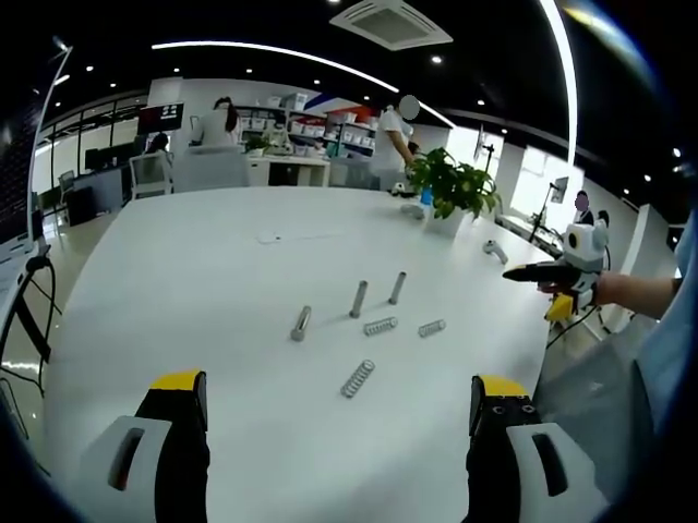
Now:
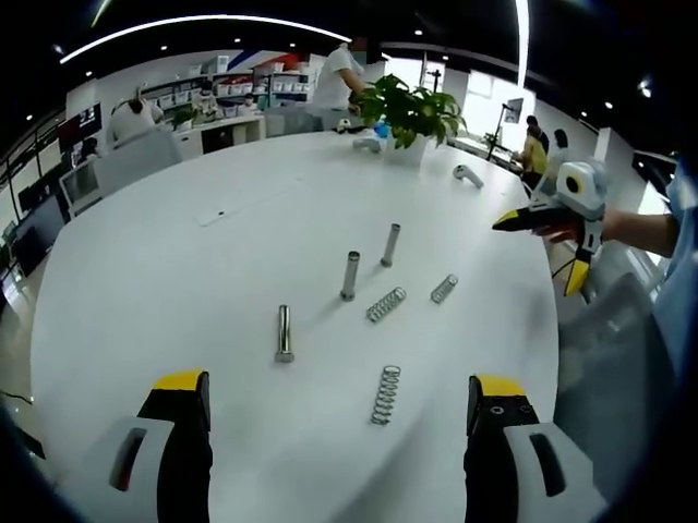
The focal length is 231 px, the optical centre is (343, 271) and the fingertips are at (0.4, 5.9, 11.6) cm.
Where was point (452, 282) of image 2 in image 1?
[440, 326]
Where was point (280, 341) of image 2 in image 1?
[298, 325]
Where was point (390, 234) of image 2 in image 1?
[398, 279]
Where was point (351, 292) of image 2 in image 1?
[357, 312]
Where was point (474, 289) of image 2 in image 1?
[462, 335]
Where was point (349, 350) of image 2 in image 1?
[343, 347]
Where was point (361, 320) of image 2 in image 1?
[358, 332]
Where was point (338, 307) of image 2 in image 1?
[344, 320]
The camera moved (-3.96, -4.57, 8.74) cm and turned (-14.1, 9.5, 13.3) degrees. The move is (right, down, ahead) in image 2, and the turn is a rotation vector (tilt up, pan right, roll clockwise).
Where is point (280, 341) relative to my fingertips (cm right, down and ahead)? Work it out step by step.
Same point in image 1: (298, 325)
Lens distortion: small
Corrected for the turn = (298, 325) rotated by (14.1, -9.5, -13.3) degrees = (266, 282)
Disparity in y = 282 − 341 = -59 px
Pixels from centre = 282 − 271 = 11 px
Depth = (focal length × move down − pixels from centre × move ahead) / disparity = (231 × (-4.57) − 11 × 8.74) / (-59) = (-1055.67 − 96.14) / (-59) = -1151.81 / (-59) = 19.5 cm
Right of the camera ≈ -5.6 cm
Down from the camera ≈ 6.3 cm
Offset = (right, down, depth) − fingertips = (-5.6, 6.3, 19.5) − (0.4, 5.9, 11.6) = (-6.0, 0.4, 7.9) cm
Would the fingertips close on that exact spot? no
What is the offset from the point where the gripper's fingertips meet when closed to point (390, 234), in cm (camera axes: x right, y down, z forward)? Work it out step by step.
Same point in image 1: (398, 279)
Lens distortion: small
Corrected for the turn = (398, 279) rotated by (14.1, -9.5, -13.3) degrees = (354, 214)
Disparity in x = 354 − 390 = -36 px
Pixels from centre = 354 − 343 = 11 px
Depth = (focal length × move right − pixels from centre × move ahead) / disparity = (231 × (-3.96) − 11 × 8.74) / (-36) = (-914.76 − 96.14) / (-36) = -1010.9 / (-36) = 28.1 cm
Right of the camera ≈ 5.9 cm
Down from the camera ≈ -4.6 cm
Offset = (right, down, depth) − fingertips = (5.9, -4.6, 28.1) − (0.4, 5.9, 11.6) = (5.5, -10.5, 16.5) cm
Would the fingertips close on that exact spot? no
